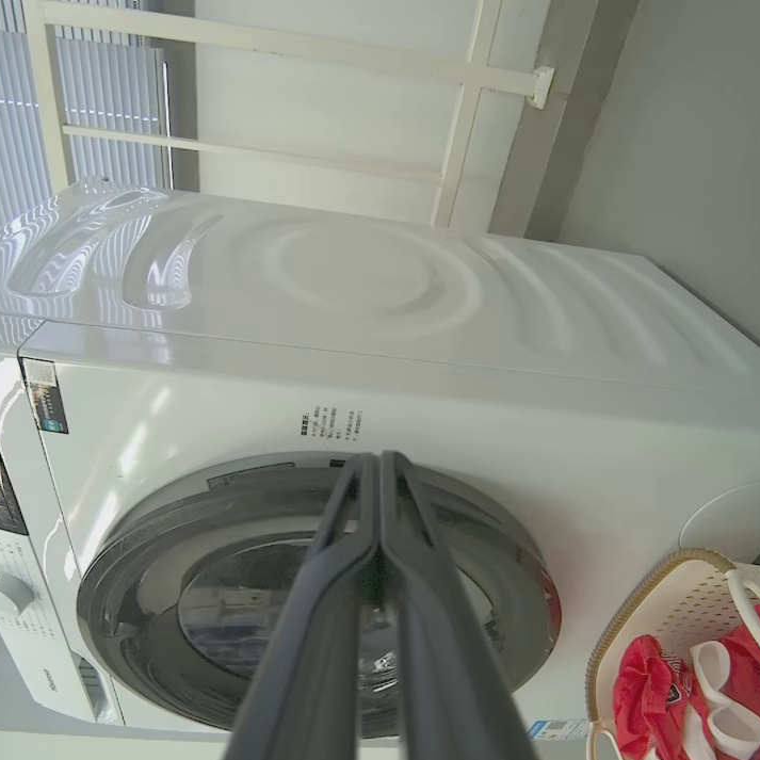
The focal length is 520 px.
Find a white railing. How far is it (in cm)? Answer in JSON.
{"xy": [469, 73], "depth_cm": 109.3}
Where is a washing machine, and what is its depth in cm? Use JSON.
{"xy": [175, 344], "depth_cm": 43.6}
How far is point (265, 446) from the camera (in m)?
0.45
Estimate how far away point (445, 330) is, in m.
0.51
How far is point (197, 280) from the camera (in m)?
0.54
